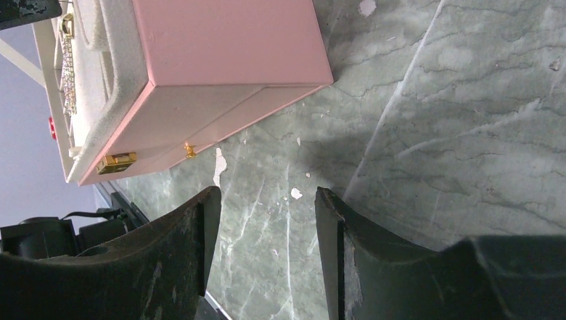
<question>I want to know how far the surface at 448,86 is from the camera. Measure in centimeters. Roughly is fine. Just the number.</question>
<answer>10</answer>
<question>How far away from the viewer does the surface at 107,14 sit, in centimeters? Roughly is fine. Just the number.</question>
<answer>9</answer>
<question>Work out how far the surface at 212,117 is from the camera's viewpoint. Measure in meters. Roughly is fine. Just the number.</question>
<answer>0.14</answer>
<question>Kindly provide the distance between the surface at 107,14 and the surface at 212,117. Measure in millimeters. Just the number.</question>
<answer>63</answer>
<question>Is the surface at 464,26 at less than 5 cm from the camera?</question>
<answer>No.</answer>
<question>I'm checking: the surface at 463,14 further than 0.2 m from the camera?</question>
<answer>No.</answer>
